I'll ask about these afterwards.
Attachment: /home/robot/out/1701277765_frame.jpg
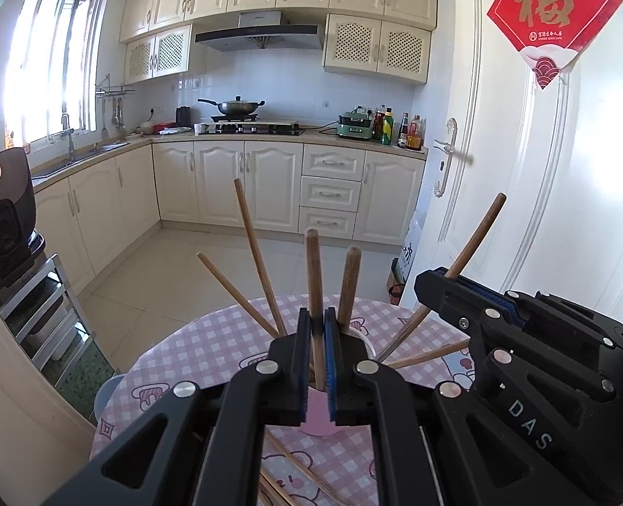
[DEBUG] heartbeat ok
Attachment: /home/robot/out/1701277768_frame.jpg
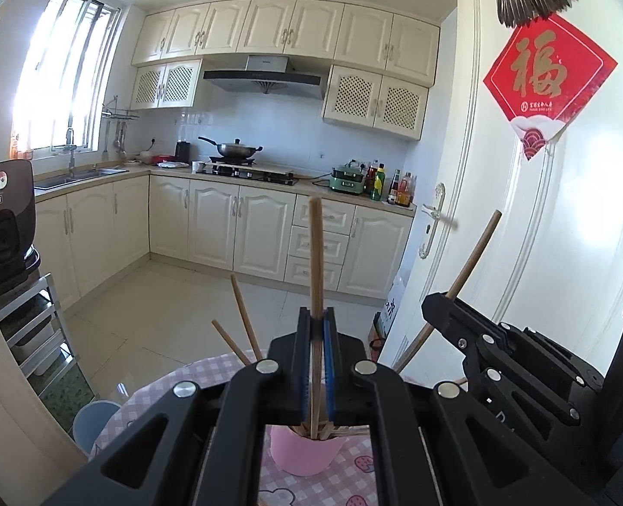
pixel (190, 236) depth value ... 6 ft
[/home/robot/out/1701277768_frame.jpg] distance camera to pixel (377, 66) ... 5 ft
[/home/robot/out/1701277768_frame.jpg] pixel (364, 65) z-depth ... 5 ft
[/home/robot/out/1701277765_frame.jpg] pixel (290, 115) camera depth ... 6 ft
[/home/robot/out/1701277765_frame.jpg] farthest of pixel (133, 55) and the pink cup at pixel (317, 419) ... pixel (133, 55)
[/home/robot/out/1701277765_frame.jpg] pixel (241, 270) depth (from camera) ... 5 ft
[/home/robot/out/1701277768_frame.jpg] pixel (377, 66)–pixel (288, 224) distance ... 4 ft
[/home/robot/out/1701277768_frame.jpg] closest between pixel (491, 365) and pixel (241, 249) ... pixel (491, 365)
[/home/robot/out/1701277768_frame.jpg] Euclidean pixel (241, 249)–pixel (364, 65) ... 5 ft
